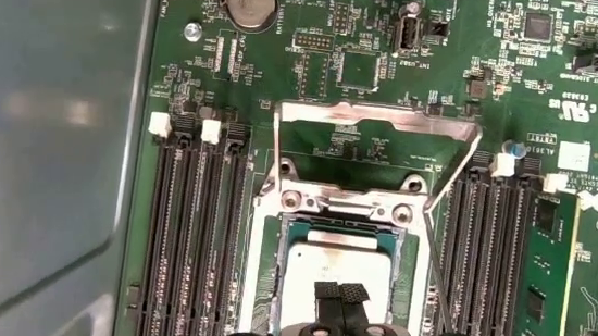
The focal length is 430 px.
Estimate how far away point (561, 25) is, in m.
0.184
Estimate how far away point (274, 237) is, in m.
0.181
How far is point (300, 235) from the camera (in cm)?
17.6
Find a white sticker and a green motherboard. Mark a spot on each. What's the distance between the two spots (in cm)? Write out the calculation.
White sticker: pixel (574, 154), depth ≈ 18.2 cm
Green motherboard: pixel (545, 243), depth ≈ 16.4 cm
Difference across the image ≈ 4.0 cm
Depth difference = 18.2 - 16.4 = 1.8 cm
Straight-line distance = sqrt(difference across the image^2 + depth difference^2) = sqrt(4.0^2 + 1.8^2) = 4.4 cm
